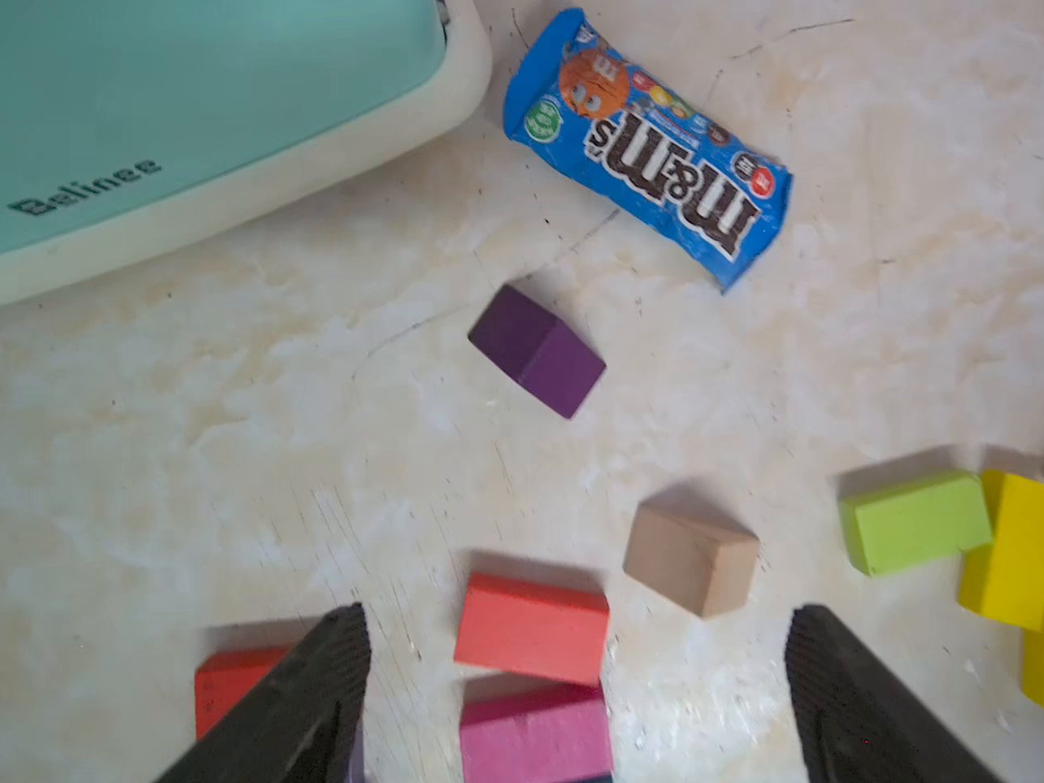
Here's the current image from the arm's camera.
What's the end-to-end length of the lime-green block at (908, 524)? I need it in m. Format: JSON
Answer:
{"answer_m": 0.064}
